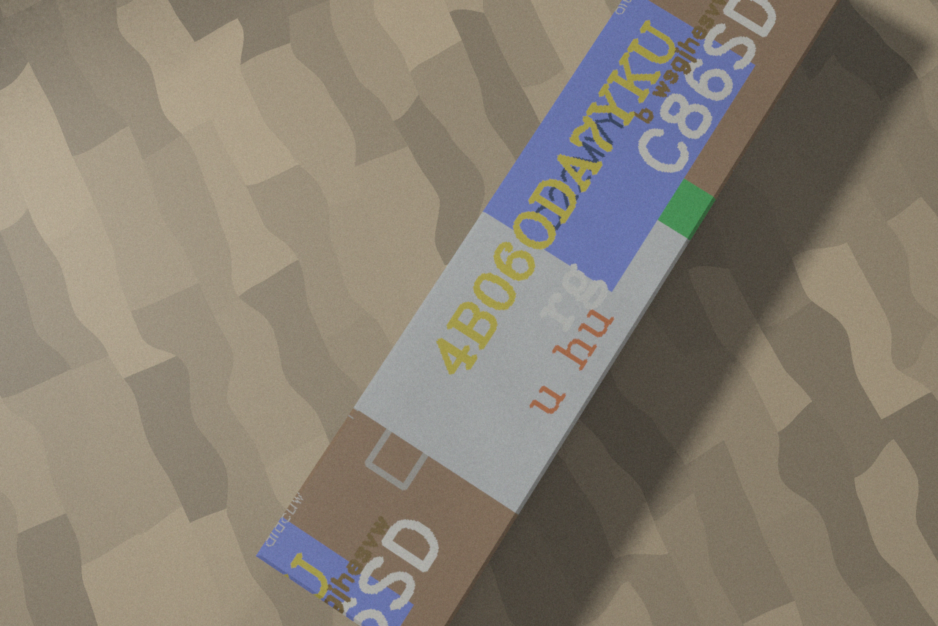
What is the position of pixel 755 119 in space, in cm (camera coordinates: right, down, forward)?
(6.2, -4.2, 22.7)

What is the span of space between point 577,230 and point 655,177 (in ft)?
0.067

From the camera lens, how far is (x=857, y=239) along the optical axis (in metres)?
0.272

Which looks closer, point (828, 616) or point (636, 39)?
point (636, 39)

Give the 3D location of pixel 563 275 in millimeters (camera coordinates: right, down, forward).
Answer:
(20, -8, 222)

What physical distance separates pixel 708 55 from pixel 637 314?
59 mm

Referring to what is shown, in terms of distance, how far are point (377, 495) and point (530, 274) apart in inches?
2.20

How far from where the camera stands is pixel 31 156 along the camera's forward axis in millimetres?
274

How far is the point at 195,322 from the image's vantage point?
0.268 meters

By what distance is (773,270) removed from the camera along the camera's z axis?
271 mm

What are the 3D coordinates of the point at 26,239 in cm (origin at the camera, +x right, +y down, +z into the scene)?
(-11.4, -1.9, 27.1)

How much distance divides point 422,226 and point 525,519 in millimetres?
79

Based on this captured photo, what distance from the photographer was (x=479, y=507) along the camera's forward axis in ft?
0.705

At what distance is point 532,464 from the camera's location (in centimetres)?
21.6

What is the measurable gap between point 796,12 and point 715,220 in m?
0.060

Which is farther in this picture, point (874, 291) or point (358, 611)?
point (874, 291)

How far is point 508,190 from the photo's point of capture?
225 millimetres

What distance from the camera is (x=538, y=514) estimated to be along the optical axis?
262mm

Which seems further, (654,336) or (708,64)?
(654,336)

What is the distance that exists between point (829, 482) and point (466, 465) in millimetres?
103

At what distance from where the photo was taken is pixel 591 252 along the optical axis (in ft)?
0.731
